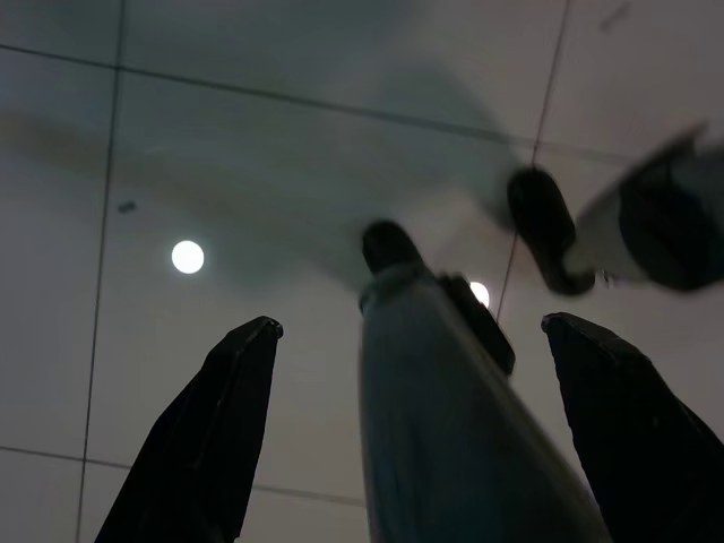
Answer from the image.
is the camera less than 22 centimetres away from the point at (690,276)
no
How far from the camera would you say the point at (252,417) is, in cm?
9.3 centimetres
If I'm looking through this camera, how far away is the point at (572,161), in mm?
622 millimetres
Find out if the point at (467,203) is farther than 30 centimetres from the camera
yes
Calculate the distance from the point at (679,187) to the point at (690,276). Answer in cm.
6.0 centimetres
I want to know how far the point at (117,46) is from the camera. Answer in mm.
576 millimetres
